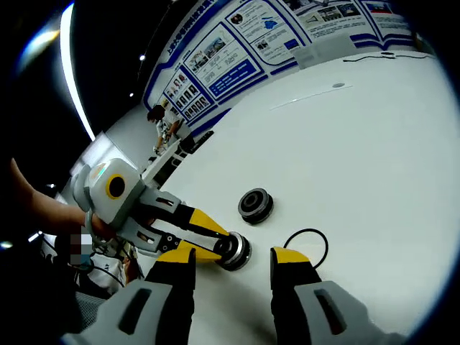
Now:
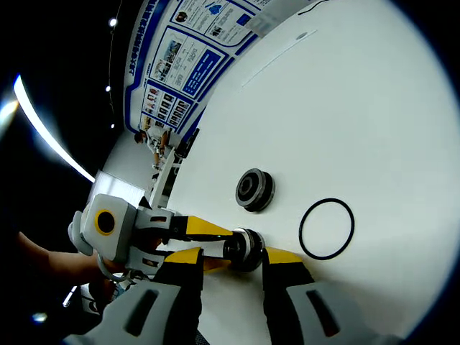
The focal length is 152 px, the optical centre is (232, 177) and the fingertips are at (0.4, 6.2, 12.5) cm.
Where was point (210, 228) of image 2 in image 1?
[211, 225]
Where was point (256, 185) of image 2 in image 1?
[259, 203]
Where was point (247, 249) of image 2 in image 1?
[238, 252]
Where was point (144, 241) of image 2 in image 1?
[141, 215]
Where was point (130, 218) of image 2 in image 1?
[137, 191]
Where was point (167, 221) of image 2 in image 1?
[173, 206]
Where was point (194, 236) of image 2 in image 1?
[194, 226]
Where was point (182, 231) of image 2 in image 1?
[186, 219]
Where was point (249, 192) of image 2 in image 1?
[252, 206]
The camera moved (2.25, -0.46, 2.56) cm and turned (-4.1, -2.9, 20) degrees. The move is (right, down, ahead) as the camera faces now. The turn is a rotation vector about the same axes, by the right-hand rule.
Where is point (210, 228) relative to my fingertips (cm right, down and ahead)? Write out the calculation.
In image 1: (211, 225)
Lens distortion: small
With the camera's turn undone = (211, 225) rotated by (4.1, 2.9, -20) degrees = (234, 216)
Shift in x = 234 − 210 = 24 px
Pixels from centre = 234 − 232 = 2 px
Depth = (focal length × move right − pixels from centre × move ahead) / shift = (152 × 2.25 − 2 × 2.56) / 24 = (342 − 5.12) / 24 = 336.88 / 24 = 14.0 cm
Right of the camera ≈ -2.2 cm
Down from the camera ≈ 5.0 cm
From the fingertips = (right, down, depth) − fingertips = (-2.2, 5.0, 14.0) − (0.4, 6.2, 12.5) = (-2.6, -1.2, 1.5) cm
Is that point where the fingertips would close? maybe
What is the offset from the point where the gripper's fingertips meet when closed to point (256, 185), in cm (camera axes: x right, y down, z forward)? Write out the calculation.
In image 1: (259, 203)
Lens distortion: small
With the camera's turn undone = (259, 203) rotated by (4.1, 2.9, -20) degrees = (272, 180)
Shift in x = 272 − 256 = 16 px
Pixels from centre = 272 − 232 = 40 px
Depth = (focal length × move right − pixels from centre × move ahead) / shift = (152 × 2.25 − 40 × 2.56) / 16 = (342 − 102.4) / 16 = 239.6 / 16 = 15.0 cm
Right of the camera = (x − centre x) × depth / focal length = (256 − 232) × 15.0 / 152 = 2.4 cm
Down from the camera = (y − centre y) × depth / focal length = (185 − 177) × 15.0 / 152 = 0.8 cm
From the fingertips = (right, down, depth) − fingertips = (2.4, 0.8, 15.0) − (0.4, 6.2, 12.5) = (2.0, -5.4, 2.5) cm
Is that point where the fingertips would close? no
